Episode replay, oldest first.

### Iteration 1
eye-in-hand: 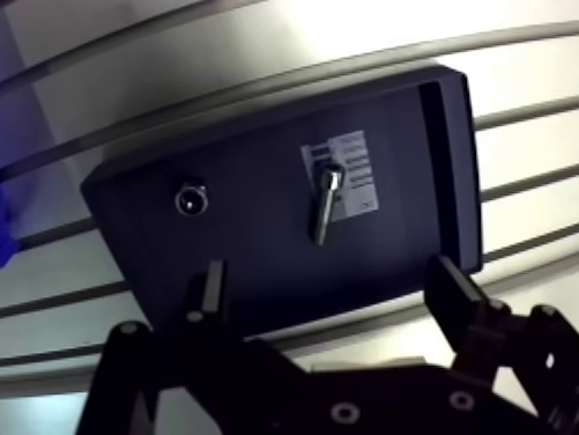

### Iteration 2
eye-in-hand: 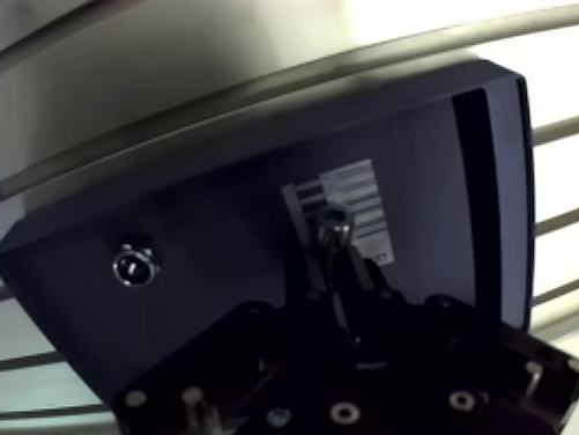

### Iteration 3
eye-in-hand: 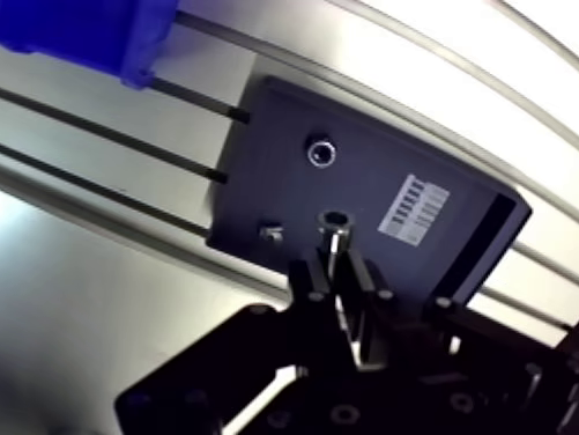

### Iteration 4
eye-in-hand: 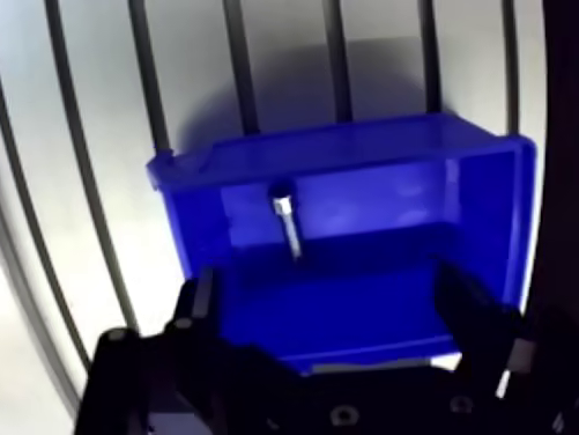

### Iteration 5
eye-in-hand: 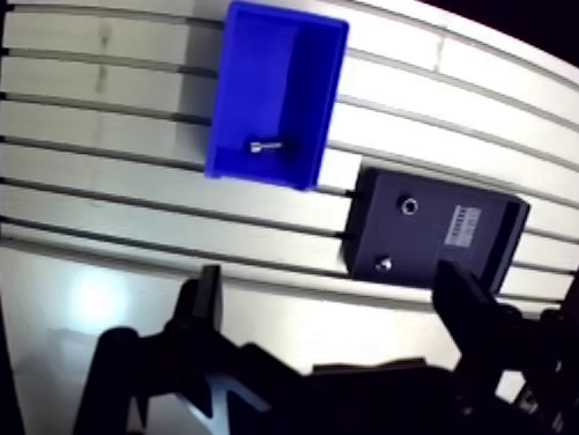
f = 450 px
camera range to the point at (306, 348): 54.7 centimetres
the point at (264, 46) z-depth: 41.6 centimetres
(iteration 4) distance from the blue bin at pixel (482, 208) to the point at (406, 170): 4.9 centimetres
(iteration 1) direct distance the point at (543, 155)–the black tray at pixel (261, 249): 19.9 centimetres
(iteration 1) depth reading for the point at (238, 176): 24.5 centimetres
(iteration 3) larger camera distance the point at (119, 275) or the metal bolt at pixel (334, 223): the point at (119, 275)
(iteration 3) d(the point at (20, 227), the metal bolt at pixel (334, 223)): 30.4 centimetres
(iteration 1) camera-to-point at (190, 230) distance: 25.7 centimetres
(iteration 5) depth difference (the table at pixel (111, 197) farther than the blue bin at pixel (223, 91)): 10.5 centimetres
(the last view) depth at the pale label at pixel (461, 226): 50.7 centimetres
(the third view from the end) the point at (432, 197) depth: 31.4 centimetres
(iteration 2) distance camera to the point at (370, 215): 17.6 centimetres
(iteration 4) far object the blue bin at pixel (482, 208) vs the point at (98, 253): the point at (98, 253)
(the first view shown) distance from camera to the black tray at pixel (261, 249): 26.7 centimetres
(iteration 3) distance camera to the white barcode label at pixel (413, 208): 31.9 centimetres
